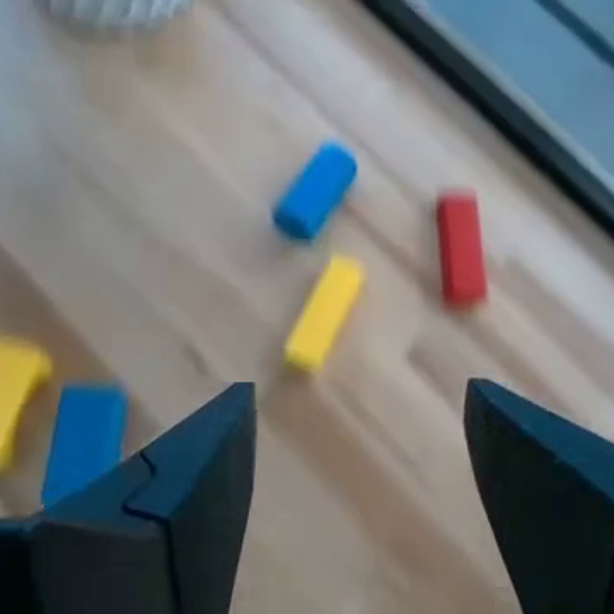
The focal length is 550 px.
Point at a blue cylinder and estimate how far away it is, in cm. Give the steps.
Location: (314, 188)
Edges: (284, 235), (347, 150)
Apparent span = √((347 − 284)² + (235 − 150)²) = 106 px
Physical span ≈ 7.2 cm
Depth = focal length × physical span / apparent span = 550 × 7.2 / 106 = 37.4 cm
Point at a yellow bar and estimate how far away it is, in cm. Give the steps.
Location: (323, 312)
Edges: (297, 368), (354, 258)
Apparent span = √((354 − 297)² + (368 − 258)²) = 124 px
Physical span ≈ 7.9 cm
Depth = focal length × physical span / apparent span = 550 × 7.9 / 124 = 35.0 cm
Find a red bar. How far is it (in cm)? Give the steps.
Location: (459, 248)
Edges: (455, 189), (467, 307)
Apparent span = √((467 − 455)² + (307 − 189)²) = 119 px
Physical span ≈ 8.4 cm
Depth = focal length × physical span / apparent span = 550 × 8.4 / 119 = 38.8 cm
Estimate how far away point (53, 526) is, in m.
0.038
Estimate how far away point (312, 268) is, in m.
0.368
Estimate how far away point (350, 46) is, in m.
0.429
